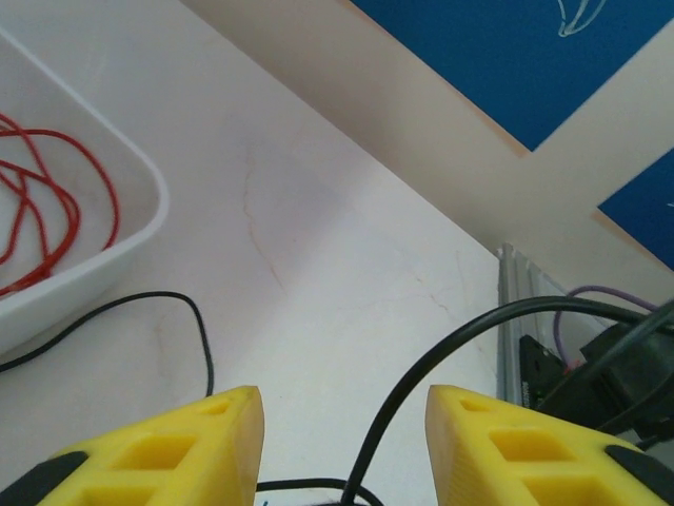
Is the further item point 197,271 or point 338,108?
point 338,108

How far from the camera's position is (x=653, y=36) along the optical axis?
0.484 meters

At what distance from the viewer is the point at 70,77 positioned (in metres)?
0.345

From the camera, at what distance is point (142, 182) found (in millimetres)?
238

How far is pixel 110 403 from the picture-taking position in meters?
0.207

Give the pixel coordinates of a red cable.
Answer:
(71, 201)

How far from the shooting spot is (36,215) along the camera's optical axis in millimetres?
242

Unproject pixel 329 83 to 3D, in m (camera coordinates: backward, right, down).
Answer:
(-0.619, -0.013, -0.252)

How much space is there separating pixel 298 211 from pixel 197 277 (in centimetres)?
14.2

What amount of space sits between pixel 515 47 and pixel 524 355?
1.264 ft

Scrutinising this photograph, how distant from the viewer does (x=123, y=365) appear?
222 millimetres

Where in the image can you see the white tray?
[132,237]

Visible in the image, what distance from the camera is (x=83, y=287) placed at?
19.1cm

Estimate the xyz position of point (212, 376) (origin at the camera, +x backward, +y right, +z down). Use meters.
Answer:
(-0.245, -0.075, 0.074)

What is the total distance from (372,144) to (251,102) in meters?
0.221

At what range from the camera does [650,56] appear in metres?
0.494

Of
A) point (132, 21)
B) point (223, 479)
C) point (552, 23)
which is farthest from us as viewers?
point (552, 23)

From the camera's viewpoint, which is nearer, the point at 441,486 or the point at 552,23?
the point at 441,486

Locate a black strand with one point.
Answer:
(569, 302)

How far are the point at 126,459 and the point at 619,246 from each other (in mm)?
714
